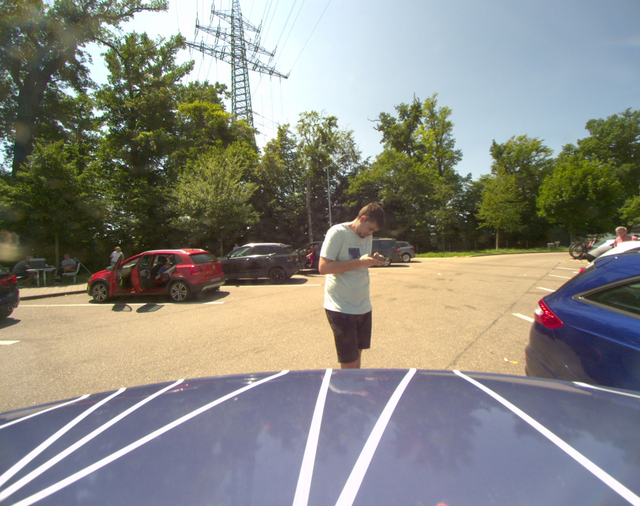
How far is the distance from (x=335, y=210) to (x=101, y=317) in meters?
22.8

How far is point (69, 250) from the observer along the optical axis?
59.5ft

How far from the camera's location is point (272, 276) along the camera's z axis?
31.9 ft

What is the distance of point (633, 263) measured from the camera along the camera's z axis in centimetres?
322

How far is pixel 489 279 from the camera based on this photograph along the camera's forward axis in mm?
9678

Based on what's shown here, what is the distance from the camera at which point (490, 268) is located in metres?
13.2

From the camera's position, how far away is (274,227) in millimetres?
23310

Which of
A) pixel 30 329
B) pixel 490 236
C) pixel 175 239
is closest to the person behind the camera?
pixel 30 329

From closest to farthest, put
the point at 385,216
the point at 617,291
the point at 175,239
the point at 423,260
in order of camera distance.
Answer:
the point at 617,291
the point at 423,260
the point at 175,239
the point at 385,216

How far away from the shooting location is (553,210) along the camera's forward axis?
23.9 meters

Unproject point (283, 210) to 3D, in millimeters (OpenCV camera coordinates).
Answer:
(-3230, -3905, 22818)

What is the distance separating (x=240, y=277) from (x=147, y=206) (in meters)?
15.8

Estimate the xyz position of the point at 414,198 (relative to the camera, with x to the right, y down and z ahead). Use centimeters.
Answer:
(1019, -581, 2580)

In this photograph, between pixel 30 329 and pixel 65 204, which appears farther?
pixel 65 204

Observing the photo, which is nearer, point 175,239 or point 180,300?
point 180,300

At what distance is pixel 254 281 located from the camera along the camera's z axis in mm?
9775

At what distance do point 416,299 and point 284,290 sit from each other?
177 inches

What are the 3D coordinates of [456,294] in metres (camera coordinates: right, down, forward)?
(4.12, 1.25, 7.29)

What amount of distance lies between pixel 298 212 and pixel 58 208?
54.1ft

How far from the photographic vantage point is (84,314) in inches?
270

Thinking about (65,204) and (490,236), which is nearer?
(65,204)

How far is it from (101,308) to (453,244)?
1397 inches

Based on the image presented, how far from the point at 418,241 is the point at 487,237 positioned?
41.1ft
